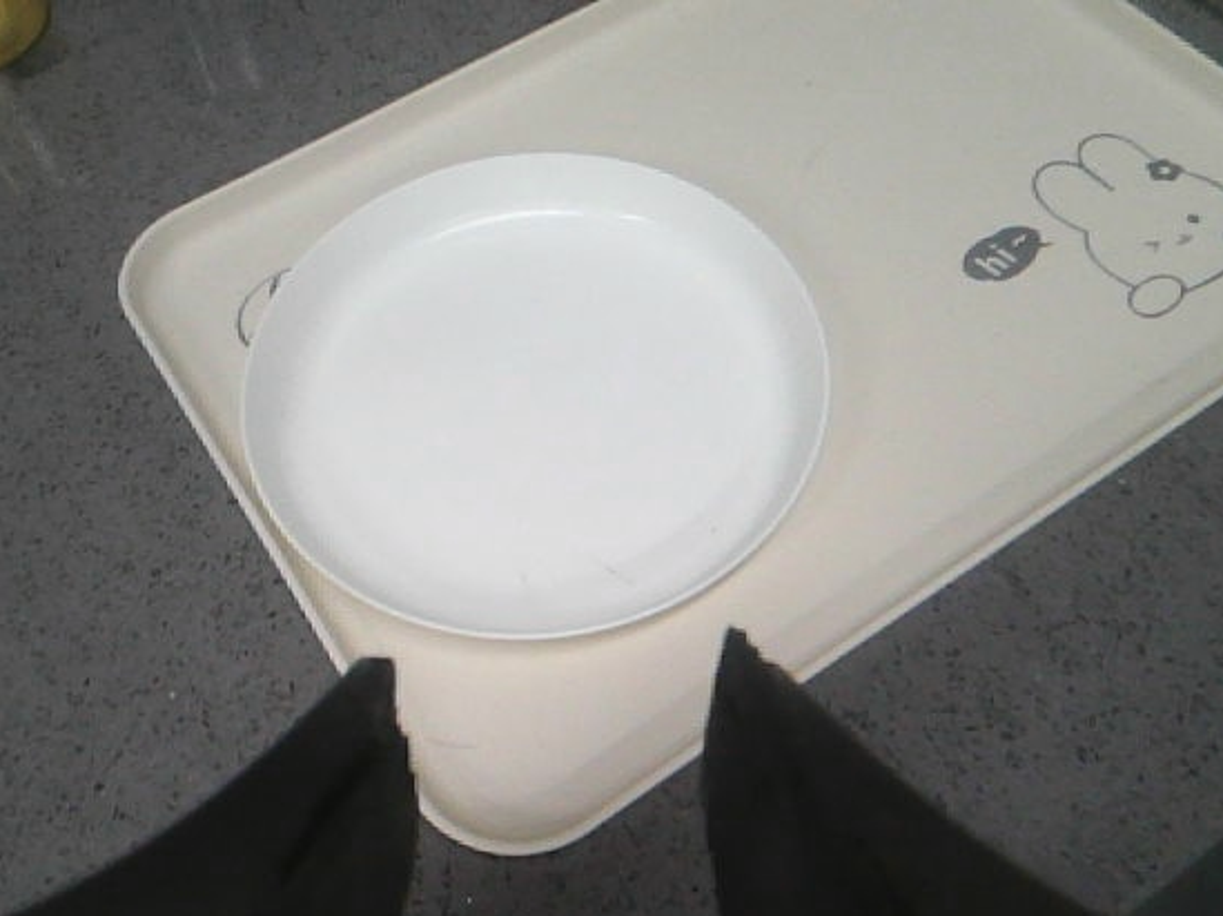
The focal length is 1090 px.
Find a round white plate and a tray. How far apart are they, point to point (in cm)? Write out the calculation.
Round white plate: pixel (537, 384), depth ≈ 36.0 cm
Tray: pixel (970, 168), depth ≈ 39.8 cm
Difference across the image ≈ 17.5 cm
Depth difference = 39.8 − 36.0 = 3.8 cm
Distance = √(difference across the image² + depth difference²) = √(17.5² + 3.8²) = 17.9 cm
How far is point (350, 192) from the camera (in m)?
0.410
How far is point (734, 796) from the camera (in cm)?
11.1
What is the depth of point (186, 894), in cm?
7.3
